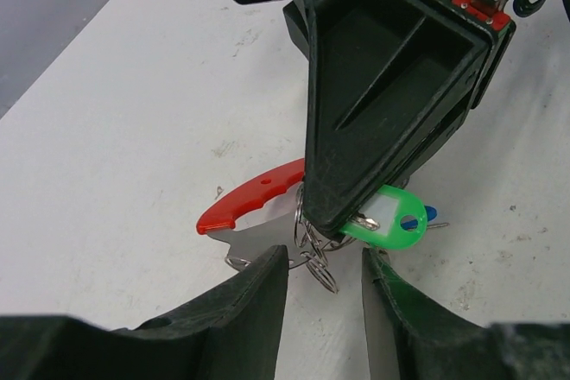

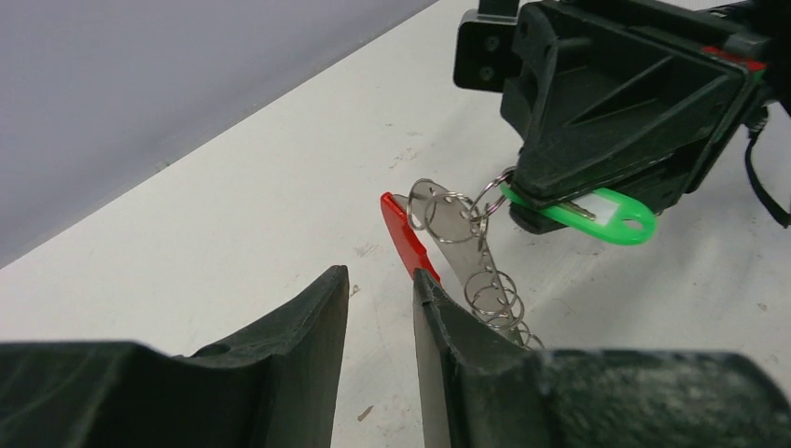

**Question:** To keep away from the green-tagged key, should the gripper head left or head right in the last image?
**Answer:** left

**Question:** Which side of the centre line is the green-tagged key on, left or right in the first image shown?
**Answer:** right

